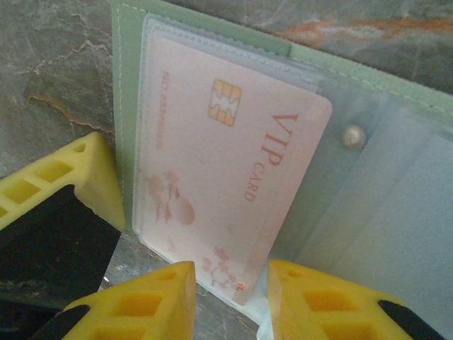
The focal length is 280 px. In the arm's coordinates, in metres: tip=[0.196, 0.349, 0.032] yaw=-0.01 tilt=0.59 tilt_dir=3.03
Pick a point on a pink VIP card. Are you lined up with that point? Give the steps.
Pink VIP card: pixel (226, 191)
Spot straight below the gripper: (246, 254)
Error right in the image ≈ -0.007 m
Error up in the image ≈ 0.025 m
Image right, in the arm's axes = (cos(yaw), sin(yaw)) = (cos(-0.01), sin(-0.01)) = (1.000, -0.010)
Image up, in the arm's axes = (-sin(yaw), cos(yaw)) = (0.010, 1.000)
Move = error right × image right + error up × image up = -0.007 × (1.000, -0.010) + 0.025 × (0.010, 1.000) = (-0.007, 0.025) m
Goal = tip + move = (0.196, 0.349) + (-0.007, 0.025) = (0.189, 0.374) m
Length of the move = √((-0.007)² + 0.025²) = 0.026 m
Lined up (within 0.02 m)? 0.026 ≥ 0.02, so no
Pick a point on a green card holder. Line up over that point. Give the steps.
Green card holder: pixel (127, 85)
Spot straight below the gripper: (246, 254)
Error right in the image ≈ -0.051 m
Error up in the image ≈ 0.057 m
Image right, in the arm's axes = (cos(yaw), sin(yaw)) = (cos(-0.01), sin(-0.01)) = (1.000, -0.010)
Image up, in the arm's axes = (-sin(yaw), cos(yaw)) = (0.010, 1.000)
Move = error right × image right + error up × image up = -0.051 × (1.000, -0.010) + 0.057 × (0.010, 1.000) = (-0.050, 0.058) m
Goal = tip + move = (0.196, 0.349) + (-0.050, 0.058) = (0.146, 0.407) m
Length of the move = √((-0.050)² + 0.058²) = 0.077 m
Already lined up (within 0.02 m)? 0.077 ≥ 0.02, so no
